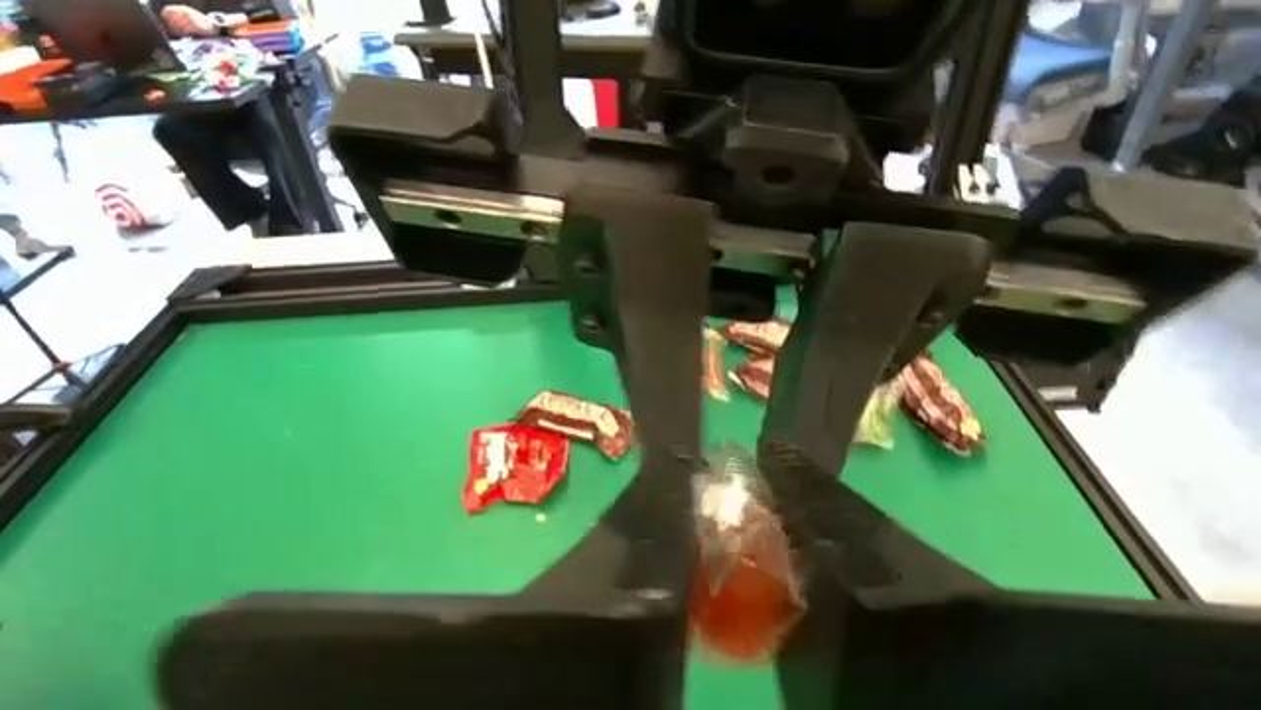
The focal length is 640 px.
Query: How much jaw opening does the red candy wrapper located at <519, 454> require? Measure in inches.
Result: 2.6 in
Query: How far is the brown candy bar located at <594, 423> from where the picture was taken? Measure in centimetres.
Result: 45.3 cm
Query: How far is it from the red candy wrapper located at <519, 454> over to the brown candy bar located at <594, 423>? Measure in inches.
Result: 2.2 in
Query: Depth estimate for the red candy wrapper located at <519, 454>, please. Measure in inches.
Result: 17.4 in
